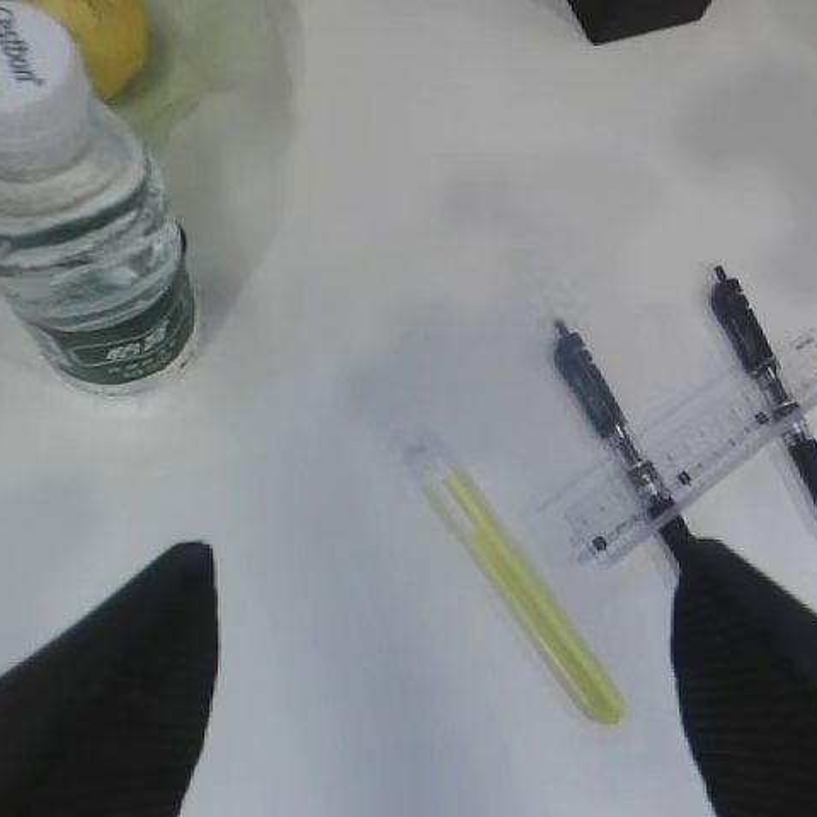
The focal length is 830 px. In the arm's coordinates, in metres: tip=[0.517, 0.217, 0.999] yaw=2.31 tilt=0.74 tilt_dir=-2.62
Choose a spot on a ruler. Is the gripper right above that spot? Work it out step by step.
Ruler: pixel (594, 514)
Spot straight below the gripper: (330, 654)
Offset right in the image ≈ 0.110 m
Offset up in the image ≈ 0.058 m
Image right, in the arm's axes = (cos(yaw), sin(yaw)) = (cos(2.31), sin(2.31)) = (-0.674, 0.739)
Image up, in the arm's axes = (-sin(yaw), cos(yaw)) = (-0.739, -0.674)
Move = offset right × image right + offset up × image up = 0.110 × (-0.674, 0.739) + 0.058 × (-0.739, -0.674) = (-0.117, 0.042) m
Target = tip + move = (0.517, 0.217) + (-0.117, 0.042) = (0.400, 0.259) m
Length of the move = √((-0.117)² + 0.042²) = 0.124 m
Lined up (within 0.02 m)? 0.124 ≥ 0.02, so no
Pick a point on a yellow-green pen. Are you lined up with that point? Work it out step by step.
Yellow-green pen: pixel (451, 492)
Spot straight below the gripper: (330, 654)
Offset right in the image ≈ 0.046 m
Offset up in the image ≈ 0.064 m
Image right, in the arm's axes = (cos(yaw), sin(yaw)) = (cos(2.31), sin(2.31)) = (-0.674, 0.739)
Image up, in the arm's axes = (-sin(yaw), cos(yaw)) = (-0.739, -0.674)
Move = offset right × image right + offset up × image up = 0.046 × (-0.674, 0.739) + 0.064 × (-0.739, -0.674) = (-0.078, -0.009) m
Target = tip + move = (0.517, 0.217) + (-0.078, -0.009) = (0.439, 0.208) m
Length of the move = √((-0.078)² + (-0.009)²) = 0.079 m
Lined up (within 0.02 m)? 0.079 ≥ 0.02, so no
